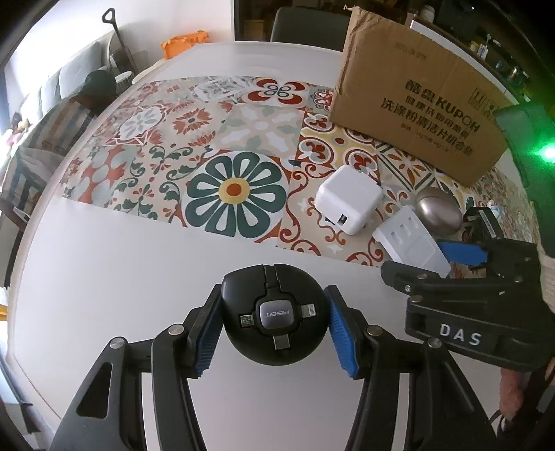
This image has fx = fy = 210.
Less than 50 mm between the lens and point <302, 414>? Reply YES or NO.
=> NO.
Less than 100 mm between the lens and point <154, 132>? Reply YES or NO.
=> NO.
Less than 130 mm between the lens and point <268, 152>? Reply YES or NO.
=> NO.
Less than 70 mm between the lens and point <383, 78>? Reply YES or NO.
=> NO.
Less than 100 mm between the lens and point <447, 184>? Reply YES or NO.
=> NO.
Less than 300 mm between the lens and point <144, 143>? Reply YES or NO.
=> YES.
Estimate depth: point <115, 247>. Roughly is fine.
=> ~154 mm.
What is the direct line distance between point <447, 184> and point <302, 414>? Roughly is fine.
=> ~305 mm.
